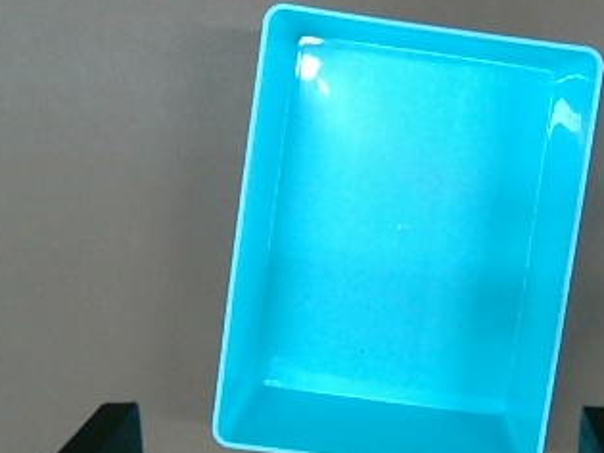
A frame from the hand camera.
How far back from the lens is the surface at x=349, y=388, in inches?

25.8 in.

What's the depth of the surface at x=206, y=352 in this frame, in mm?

663 mm.

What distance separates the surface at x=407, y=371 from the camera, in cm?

64.7 cm.

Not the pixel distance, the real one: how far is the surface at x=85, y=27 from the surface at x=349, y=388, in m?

0.376 m.

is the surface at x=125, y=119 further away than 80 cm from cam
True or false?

False.

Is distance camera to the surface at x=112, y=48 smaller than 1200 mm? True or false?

True.

